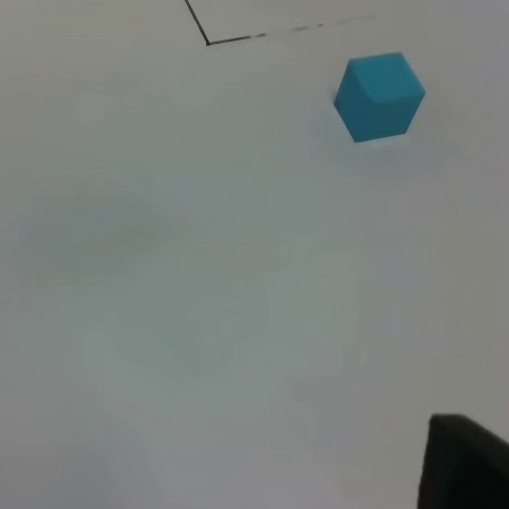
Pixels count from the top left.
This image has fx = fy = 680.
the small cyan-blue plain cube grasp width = 2.3 in
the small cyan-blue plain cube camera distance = 17.2 in
